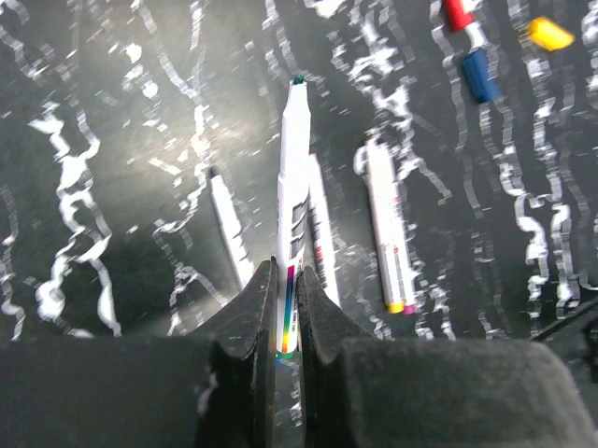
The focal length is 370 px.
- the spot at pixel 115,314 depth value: 8.3 inches
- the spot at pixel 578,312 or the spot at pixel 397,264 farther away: The spot at pixel 578,312
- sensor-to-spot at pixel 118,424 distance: 1.2 inches
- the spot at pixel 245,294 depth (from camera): 4.3 inches
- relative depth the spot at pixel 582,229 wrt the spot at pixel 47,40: 6.6 inches
